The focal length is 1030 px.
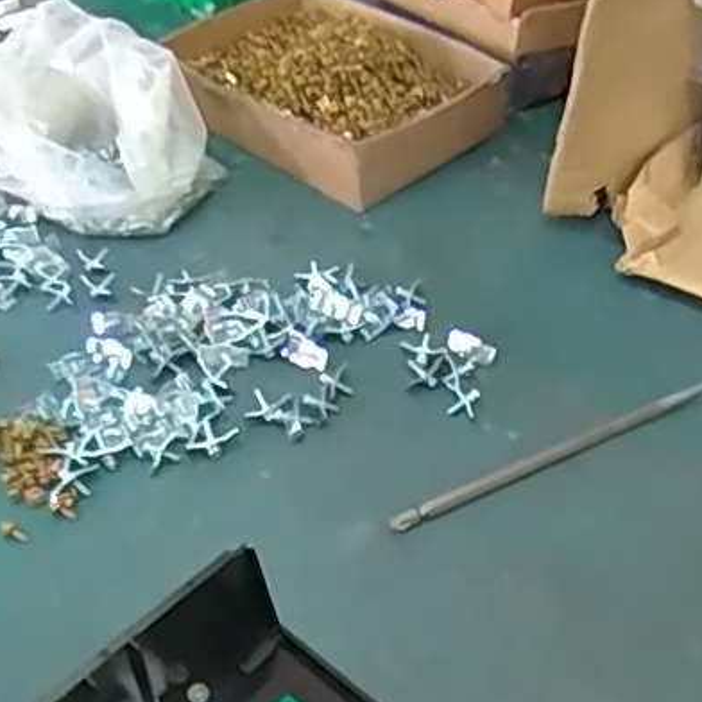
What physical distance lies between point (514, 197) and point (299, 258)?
0.154 meters

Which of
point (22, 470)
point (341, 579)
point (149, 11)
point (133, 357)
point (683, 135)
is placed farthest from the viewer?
point (149, 11)

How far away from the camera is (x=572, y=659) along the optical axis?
15.72 inches

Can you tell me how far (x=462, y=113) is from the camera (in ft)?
2.117

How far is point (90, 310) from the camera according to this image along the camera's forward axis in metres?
0.569

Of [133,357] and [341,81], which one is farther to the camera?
[341,81]

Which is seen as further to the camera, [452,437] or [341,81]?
[341,81]

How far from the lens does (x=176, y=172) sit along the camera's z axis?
0.613 metres

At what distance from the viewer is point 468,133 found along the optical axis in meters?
0.665

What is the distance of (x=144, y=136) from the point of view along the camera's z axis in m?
0.616

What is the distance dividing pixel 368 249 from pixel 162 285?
12.4cm

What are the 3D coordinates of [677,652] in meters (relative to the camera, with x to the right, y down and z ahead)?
(0.129, 0.119, 0.403)

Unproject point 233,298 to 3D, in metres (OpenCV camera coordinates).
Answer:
(-0.064, -0.029, 0.558)

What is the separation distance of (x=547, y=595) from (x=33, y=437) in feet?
0.824

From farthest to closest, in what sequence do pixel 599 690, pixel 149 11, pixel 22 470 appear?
pixel 149 11 > pixel 22 470 > pixel 599 690

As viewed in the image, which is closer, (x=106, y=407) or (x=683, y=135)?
(x=106, y=407)

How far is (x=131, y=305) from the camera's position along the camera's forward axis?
56.1 centimetres

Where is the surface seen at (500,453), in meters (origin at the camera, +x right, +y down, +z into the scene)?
(0.071, 0.049, 0.484)

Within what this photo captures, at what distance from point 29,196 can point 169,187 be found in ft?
0.293

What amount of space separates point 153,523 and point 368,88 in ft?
1.099

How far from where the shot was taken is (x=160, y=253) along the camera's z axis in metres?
0.606

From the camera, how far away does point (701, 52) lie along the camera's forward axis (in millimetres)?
595

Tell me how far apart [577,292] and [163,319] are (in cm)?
22.9
